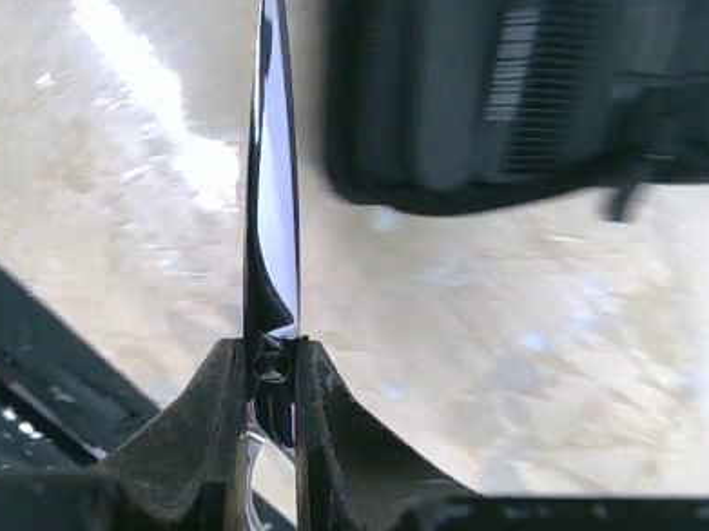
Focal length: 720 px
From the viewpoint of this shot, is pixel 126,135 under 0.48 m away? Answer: yes
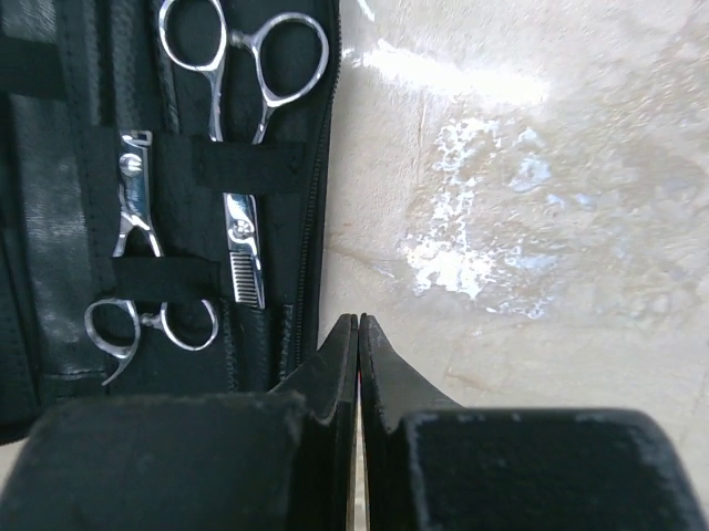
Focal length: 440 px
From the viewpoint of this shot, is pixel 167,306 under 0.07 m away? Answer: no
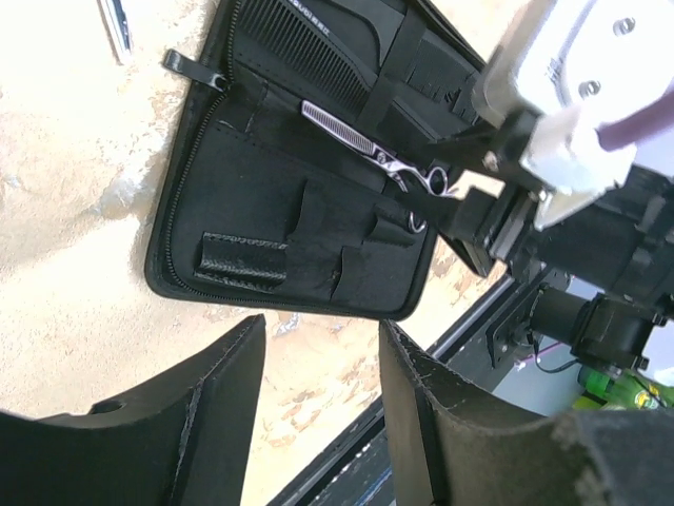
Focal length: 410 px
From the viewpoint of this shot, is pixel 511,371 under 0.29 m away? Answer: no
